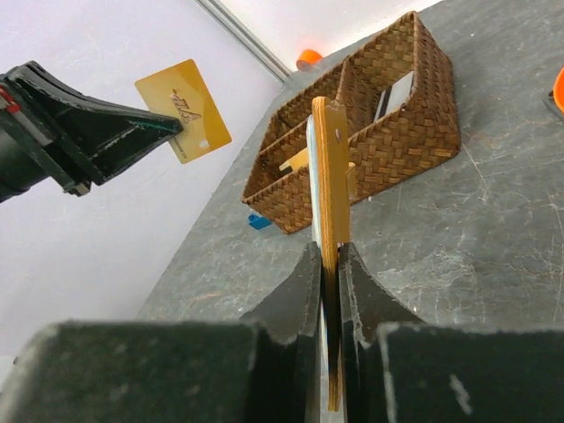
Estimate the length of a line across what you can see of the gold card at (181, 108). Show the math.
Real size ≈ 8.0 cm
Endpoints: (163, 70), (204, 154)
Apparent size = √((204 − 163)² + (154 − 70)²) = 93 px
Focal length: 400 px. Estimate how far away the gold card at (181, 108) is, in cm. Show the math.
Distance = focal length × real size ÷ apparent size = 400 × 8.0 ÷ 93 = 34.4 cm
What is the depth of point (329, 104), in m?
0.113
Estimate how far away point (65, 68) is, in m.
0.753
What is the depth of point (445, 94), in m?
0.411
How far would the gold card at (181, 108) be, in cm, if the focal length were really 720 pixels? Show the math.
Distance = focal length × real size ÷ apparent size = 720 × 8.0 ÷ 93 = 61.9 cm
